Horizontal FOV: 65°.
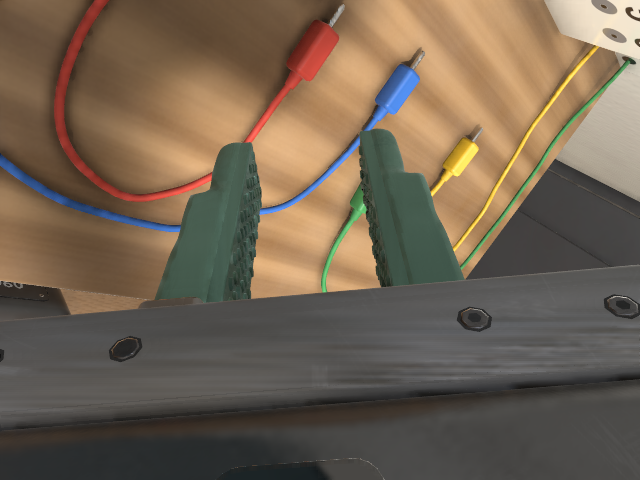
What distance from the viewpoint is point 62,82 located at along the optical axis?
0.701 ft

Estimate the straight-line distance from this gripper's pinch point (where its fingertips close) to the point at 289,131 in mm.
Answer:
150

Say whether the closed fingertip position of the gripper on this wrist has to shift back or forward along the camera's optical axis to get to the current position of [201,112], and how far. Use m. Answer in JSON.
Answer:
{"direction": "forward", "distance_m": 0.102}

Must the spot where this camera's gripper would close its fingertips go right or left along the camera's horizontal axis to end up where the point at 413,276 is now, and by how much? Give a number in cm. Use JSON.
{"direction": "right", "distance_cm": 2.2}

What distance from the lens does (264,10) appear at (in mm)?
253

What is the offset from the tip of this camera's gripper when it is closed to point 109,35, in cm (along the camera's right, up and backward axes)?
(-8.7, 6.4, -5.6)

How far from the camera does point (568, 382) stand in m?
0.064

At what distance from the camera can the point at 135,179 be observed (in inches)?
10.34

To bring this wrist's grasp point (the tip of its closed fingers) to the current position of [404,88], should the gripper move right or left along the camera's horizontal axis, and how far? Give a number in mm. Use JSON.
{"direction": "right", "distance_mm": 58}

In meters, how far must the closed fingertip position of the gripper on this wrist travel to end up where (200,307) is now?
0.091

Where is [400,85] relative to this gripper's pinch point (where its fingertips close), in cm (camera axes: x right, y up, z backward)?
(5.5, 7.4, -15.9)

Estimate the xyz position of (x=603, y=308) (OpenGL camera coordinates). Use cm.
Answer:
(4.0, -1.0, -7.1)

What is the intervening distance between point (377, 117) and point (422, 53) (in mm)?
49

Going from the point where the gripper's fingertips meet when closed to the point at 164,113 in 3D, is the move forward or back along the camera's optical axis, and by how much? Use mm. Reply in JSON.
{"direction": "forward", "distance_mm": 90}

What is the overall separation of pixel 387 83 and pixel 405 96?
0.047ft

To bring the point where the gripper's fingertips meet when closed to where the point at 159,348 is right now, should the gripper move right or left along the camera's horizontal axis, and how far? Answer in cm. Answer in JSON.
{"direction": "left", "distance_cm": 2.0}

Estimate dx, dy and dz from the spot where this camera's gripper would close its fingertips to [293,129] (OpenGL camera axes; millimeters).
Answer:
(-12, 43, -144)

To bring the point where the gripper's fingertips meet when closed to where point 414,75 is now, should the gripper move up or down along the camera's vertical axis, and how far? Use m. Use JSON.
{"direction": "up", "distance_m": 0.081}

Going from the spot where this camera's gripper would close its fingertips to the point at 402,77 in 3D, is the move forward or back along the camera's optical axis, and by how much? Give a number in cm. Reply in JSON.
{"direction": "forward", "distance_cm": 15.9}
